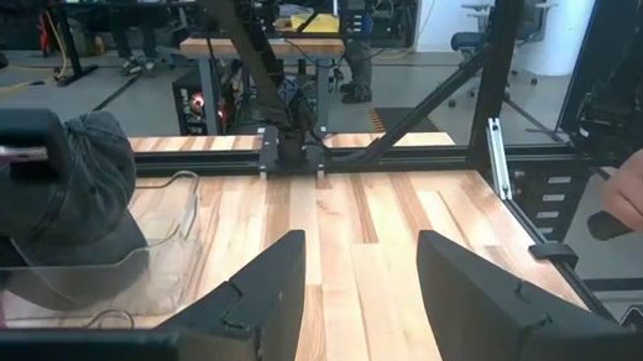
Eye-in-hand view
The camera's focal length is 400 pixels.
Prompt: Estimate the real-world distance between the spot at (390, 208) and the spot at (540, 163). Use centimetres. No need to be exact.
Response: 34 cm.

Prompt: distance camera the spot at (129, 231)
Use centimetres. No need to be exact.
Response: 51 cm.

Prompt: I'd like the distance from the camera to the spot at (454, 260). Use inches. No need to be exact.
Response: 3 in.

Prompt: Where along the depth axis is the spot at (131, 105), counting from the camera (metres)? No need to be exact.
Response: 3.32 m.

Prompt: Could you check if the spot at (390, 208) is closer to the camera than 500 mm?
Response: No.

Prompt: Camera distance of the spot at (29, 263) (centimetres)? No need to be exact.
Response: 42 cm.

